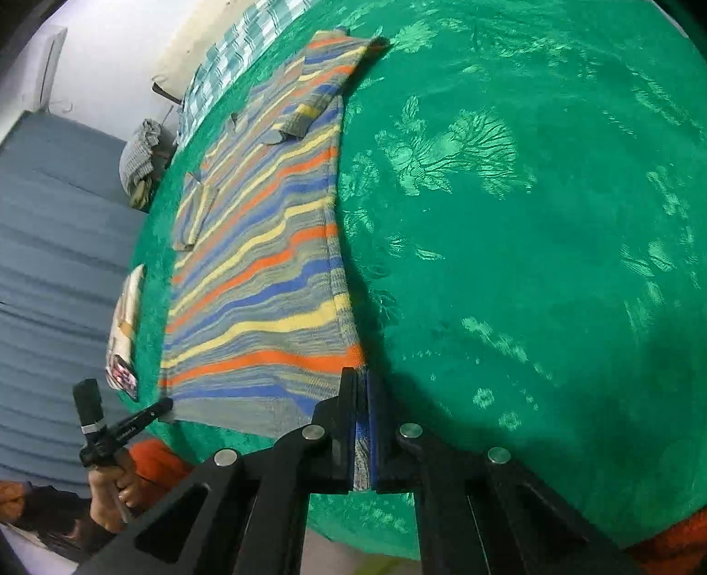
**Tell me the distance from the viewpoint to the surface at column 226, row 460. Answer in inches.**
2.3 inches.

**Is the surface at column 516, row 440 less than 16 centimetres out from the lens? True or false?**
True.

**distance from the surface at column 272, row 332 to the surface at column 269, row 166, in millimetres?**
167 millimetres.

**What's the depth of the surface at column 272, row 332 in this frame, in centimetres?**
18.5 centimetres.

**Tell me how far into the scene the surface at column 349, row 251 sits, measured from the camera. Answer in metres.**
0.161 metres.

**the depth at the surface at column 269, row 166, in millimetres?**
253 millimetres.

